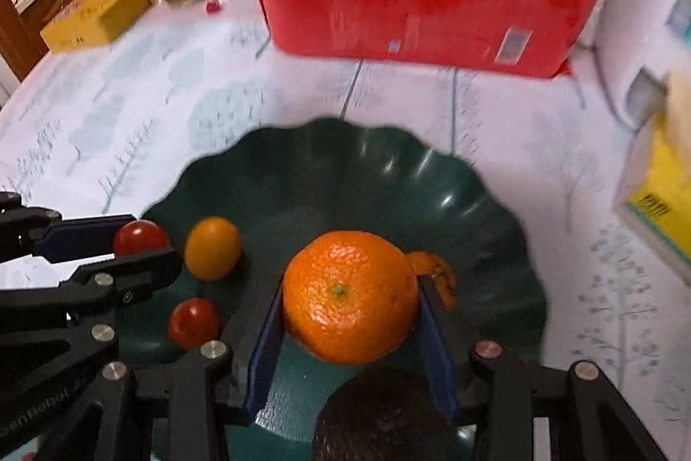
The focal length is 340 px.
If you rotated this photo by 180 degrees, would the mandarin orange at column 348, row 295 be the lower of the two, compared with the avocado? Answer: yes
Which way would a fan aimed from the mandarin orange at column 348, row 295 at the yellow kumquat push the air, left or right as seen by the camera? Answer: left
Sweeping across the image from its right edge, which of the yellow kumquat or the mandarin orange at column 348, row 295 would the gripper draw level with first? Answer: the mandarin orange
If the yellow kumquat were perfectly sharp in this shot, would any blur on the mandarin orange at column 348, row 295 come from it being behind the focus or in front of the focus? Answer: in front of the focus
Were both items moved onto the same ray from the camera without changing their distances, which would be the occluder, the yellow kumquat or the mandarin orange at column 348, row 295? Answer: the mandarin orange
